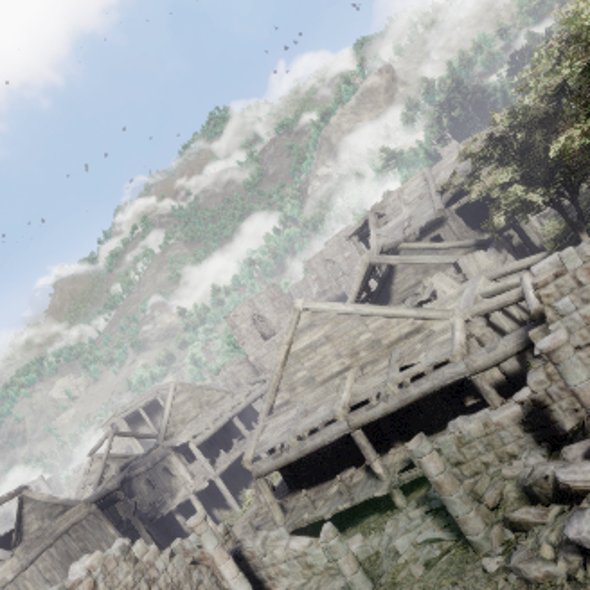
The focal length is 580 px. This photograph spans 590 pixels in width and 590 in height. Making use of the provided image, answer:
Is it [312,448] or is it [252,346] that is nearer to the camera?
[312,448]

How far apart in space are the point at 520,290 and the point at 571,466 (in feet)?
25.9

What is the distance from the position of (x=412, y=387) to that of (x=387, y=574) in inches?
219

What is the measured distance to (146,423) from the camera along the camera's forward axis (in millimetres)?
60831

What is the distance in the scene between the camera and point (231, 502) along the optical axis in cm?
3383

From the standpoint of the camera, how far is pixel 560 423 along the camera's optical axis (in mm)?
14766

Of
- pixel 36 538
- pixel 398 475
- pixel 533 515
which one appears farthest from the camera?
pixel 36 538

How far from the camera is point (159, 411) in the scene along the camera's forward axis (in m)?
61.4

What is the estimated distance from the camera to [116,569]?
51.3 ft

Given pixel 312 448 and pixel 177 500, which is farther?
pixel 177 500

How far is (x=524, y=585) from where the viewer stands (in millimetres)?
11272

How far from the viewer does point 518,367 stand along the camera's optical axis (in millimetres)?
19012

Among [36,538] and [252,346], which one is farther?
[252,346]

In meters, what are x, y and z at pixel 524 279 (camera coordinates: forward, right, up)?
(18.33, 6.60, 0.34)

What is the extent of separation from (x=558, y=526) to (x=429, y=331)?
338 inches

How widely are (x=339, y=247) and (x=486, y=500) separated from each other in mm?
62740

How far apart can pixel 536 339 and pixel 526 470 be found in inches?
127

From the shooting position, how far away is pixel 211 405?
1611 inches

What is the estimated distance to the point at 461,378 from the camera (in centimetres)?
1751

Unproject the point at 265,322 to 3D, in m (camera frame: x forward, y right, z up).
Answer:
(60.20, -3.48, -3.18)

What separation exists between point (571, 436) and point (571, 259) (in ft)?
13.5

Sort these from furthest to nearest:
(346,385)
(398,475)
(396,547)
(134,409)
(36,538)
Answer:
1. (134,409)
2. (36,538)
3. (346,385)
4. (398,475)
5. (396,547)

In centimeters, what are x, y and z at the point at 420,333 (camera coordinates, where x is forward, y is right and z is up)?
(2009, 402, -141)
